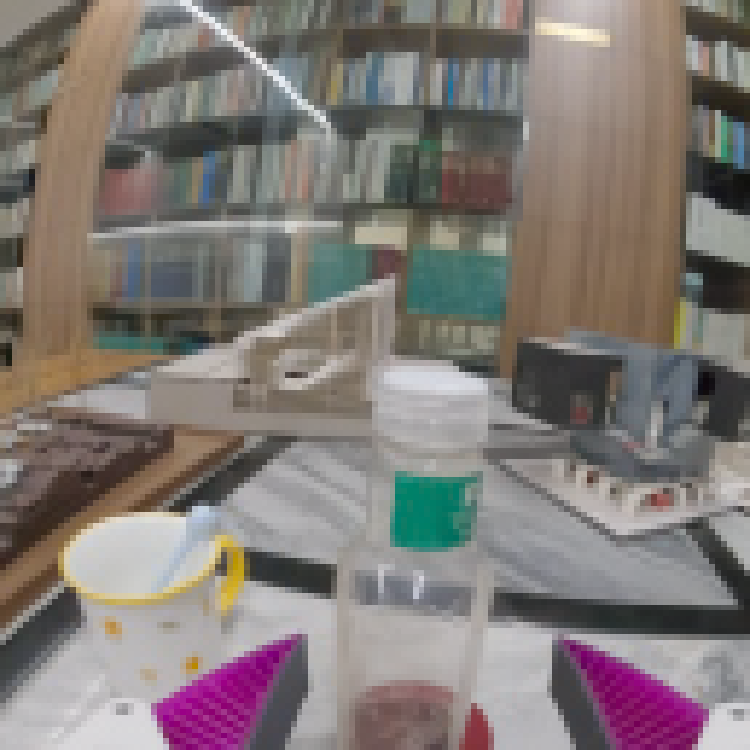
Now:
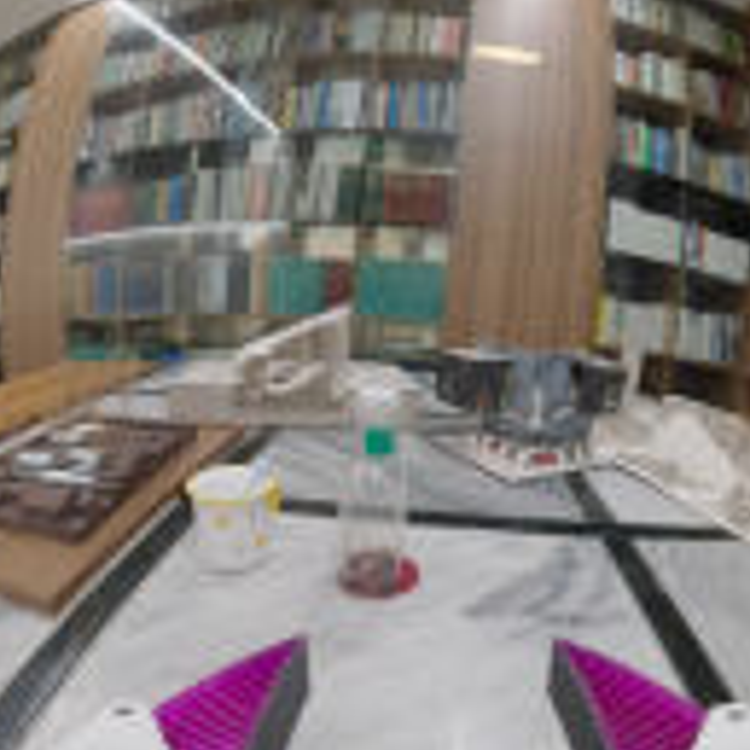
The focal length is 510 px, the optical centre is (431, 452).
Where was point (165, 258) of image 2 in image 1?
[198, 242]
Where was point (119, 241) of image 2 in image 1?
[149, 223]
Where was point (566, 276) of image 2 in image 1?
[643, 276]
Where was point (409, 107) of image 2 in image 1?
[469, 84]
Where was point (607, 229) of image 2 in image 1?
[686, 226]
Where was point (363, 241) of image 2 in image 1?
[416, 228]
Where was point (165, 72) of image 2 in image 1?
[201, 48]
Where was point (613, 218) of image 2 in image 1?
[693, 213]
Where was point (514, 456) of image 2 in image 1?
[621, 496]
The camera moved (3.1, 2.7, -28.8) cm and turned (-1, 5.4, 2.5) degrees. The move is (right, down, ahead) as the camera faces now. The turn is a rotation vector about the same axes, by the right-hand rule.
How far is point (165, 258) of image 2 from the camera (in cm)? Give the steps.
In image 1: (198, 242)
Lens distortion: too large to triangulate
Estimated depth ≈ 229.9 cm
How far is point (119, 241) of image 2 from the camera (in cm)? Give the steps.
In image 1: (149, 223)
Lens distortion: too large to triangulate
Estimated depth ≈ 225.1 cm
